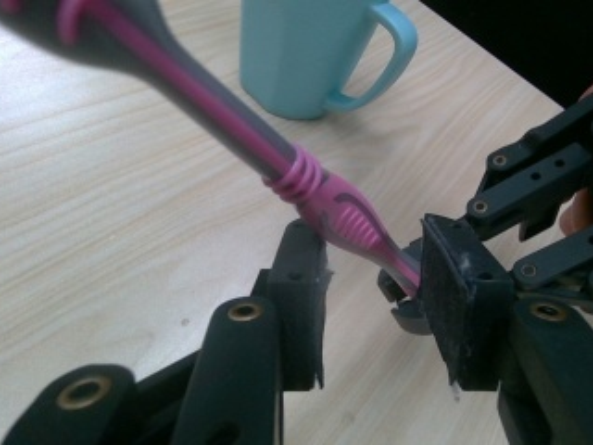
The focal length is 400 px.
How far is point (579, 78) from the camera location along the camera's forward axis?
473 mm

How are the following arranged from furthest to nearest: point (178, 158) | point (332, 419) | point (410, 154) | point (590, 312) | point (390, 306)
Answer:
point (410, 154), point (178, 158), point (390, 306), point (332, 419), point (590, 312)

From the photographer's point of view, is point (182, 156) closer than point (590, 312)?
No

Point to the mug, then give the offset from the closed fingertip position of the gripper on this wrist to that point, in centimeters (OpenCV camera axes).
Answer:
[304,50], offset (-1.5, -10.7, 12.0)

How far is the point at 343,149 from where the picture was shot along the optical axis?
277 mm

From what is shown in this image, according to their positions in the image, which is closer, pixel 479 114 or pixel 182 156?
pixel 182 156

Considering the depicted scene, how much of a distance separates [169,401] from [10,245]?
16.2cm

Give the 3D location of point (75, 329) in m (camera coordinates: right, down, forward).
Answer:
(-0.092, 0.044, 0.177)

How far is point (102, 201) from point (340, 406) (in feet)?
0.50

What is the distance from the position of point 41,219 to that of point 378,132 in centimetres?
21.5

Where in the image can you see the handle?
(341, 210)

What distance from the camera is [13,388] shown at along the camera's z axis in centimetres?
16.1

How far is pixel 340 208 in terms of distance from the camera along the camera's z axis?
0.09 metres

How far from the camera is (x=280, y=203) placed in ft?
0.78

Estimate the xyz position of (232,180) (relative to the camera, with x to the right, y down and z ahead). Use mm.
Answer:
(-36, -24, 238)

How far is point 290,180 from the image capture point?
79 mm

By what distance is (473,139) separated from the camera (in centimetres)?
32.2

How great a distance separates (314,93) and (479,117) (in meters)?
0.17

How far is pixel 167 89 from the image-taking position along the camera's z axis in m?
0.06
